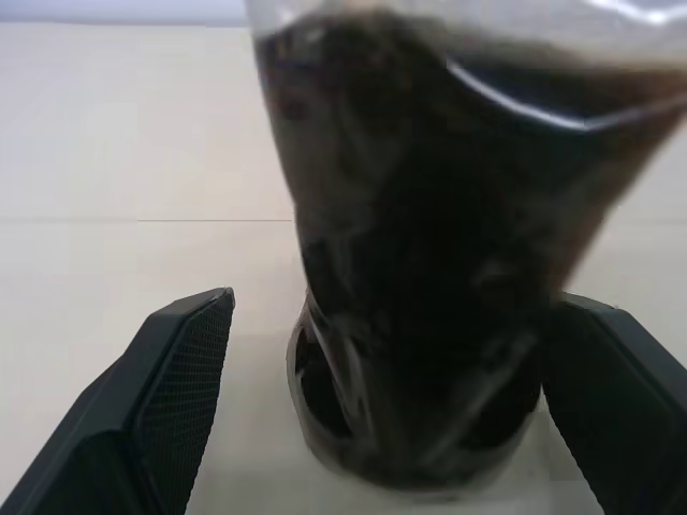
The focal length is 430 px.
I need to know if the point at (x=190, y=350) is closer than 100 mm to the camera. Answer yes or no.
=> yes
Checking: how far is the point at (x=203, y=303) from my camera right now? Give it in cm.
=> 8.5 cm
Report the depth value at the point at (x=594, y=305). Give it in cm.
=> 8.0 cm
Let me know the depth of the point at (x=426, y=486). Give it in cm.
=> 8.0 cm
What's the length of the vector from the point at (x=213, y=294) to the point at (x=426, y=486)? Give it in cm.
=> 5.8 cm
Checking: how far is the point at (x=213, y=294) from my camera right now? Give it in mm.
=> 92 mm
